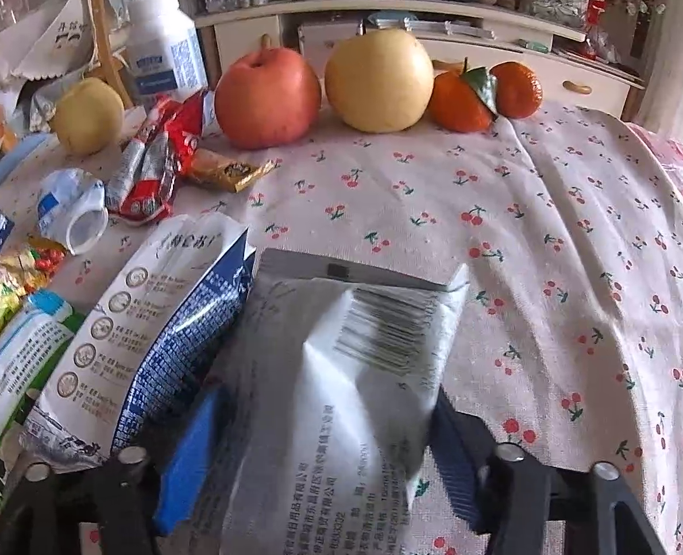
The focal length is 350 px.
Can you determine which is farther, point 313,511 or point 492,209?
point 492,209

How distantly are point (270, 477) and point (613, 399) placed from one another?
143 mm

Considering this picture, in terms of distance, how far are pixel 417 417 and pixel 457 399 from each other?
0.130 feet

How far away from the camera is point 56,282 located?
0.573 feet

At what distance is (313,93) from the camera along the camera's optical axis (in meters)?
0.218

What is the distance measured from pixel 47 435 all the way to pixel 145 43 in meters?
0.262

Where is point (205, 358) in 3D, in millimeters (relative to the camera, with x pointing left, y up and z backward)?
(50, -30, -121)

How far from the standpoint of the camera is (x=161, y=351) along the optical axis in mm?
106

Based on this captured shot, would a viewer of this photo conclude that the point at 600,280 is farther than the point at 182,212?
No

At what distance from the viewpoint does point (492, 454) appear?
72 millimetres

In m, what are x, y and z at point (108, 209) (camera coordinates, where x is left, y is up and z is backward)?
(0.152, 0.047, -0.194)

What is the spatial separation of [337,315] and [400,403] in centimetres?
3.2

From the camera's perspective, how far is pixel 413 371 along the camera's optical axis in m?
0.100

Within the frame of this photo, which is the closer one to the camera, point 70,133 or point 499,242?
point 499,242

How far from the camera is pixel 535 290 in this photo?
0.155m

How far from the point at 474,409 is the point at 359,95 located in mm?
205

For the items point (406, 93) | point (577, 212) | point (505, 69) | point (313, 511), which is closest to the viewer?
point (313, 511)

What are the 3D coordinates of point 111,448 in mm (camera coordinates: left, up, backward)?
(72, -53, -84)

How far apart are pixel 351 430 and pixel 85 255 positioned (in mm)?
205

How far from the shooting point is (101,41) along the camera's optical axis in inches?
32.73

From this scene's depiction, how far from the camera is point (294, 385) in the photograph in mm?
93

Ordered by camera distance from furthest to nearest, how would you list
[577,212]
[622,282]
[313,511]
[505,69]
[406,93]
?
1. [505,69]
2. [406,93]
3. [577,212]
4. [622,282]
5. [313,511]

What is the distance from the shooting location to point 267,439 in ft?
0.290
